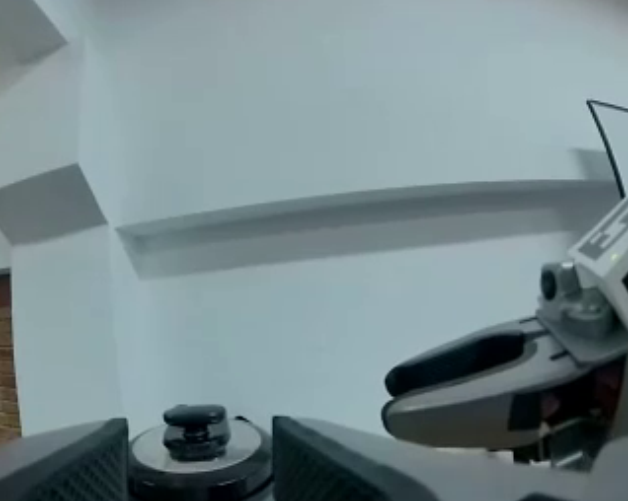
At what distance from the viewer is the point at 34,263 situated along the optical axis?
0.636 m

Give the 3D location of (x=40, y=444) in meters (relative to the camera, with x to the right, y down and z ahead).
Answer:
(-0.078, 0.062, 0.054)

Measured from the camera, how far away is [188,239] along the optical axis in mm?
910

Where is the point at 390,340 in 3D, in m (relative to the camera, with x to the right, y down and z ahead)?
(0.247, 0.276, 0.958)

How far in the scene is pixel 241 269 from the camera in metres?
0.922

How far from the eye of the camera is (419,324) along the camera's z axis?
0.985 meters

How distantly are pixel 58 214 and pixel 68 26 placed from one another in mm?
664

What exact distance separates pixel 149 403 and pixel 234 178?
754 mm

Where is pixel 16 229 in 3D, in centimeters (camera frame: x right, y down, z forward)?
(-88.1, -8.6, 60.8)

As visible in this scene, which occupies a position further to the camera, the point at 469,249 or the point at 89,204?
the point at 469,249

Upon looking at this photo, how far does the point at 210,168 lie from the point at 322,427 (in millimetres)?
818

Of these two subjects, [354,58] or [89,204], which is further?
[354,58]

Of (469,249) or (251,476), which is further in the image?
(469,249)

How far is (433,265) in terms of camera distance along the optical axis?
1.030 meters

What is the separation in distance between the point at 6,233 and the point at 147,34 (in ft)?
2.919

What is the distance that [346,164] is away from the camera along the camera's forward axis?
868 millimetres

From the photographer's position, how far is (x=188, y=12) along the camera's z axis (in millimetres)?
906

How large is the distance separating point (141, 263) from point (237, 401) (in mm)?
557

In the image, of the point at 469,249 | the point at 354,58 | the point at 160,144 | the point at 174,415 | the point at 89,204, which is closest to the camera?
the point at 174,415

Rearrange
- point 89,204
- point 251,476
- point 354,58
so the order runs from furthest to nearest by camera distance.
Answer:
point 354,58, point 89,204, point 251,476

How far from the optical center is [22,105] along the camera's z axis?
0.576 metres

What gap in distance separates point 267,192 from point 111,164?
19.19 inches

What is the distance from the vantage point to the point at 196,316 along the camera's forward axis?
86.9 centimetres
